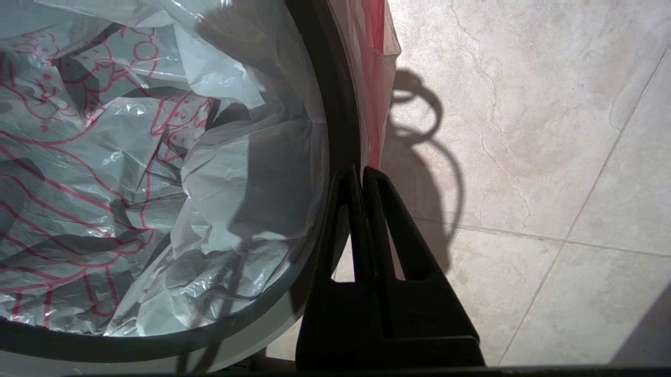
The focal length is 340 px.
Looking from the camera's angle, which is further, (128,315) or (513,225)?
(513,225)

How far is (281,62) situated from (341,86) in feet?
0.10

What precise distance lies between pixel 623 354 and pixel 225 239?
69.0 cm

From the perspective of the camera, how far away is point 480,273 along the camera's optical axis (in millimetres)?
484

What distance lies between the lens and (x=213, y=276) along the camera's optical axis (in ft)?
0.56

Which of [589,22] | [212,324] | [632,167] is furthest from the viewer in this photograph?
[632,167]

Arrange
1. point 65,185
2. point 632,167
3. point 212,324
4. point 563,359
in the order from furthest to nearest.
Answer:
point 563,359, point 632,167, point 65,185, point 212,324

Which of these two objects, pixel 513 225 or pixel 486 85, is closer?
pixel 486 85

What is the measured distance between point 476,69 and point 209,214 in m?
0.32

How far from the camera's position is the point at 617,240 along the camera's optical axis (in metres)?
0.45

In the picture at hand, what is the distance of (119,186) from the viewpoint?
0.734 ft

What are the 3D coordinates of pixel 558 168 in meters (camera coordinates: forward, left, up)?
(0.406, -0.271, 0.026)

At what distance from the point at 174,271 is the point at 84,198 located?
0.300 feet

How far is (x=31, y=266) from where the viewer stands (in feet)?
0.62

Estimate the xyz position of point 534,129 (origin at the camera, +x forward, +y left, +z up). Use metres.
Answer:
(0.385, -0.229, 0.071)

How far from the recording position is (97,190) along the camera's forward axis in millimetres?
218

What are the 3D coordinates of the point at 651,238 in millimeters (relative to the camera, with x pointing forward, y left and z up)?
(444, -422, -65)

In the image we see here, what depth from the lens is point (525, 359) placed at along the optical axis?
0.56 meters

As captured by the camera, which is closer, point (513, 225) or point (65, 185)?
point (65, 185)

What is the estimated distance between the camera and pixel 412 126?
0.39m

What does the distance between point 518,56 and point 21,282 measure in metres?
0.45

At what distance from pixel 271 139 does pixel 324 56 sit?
0.06 m

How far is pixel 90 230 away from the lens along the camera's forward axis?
21.3cm
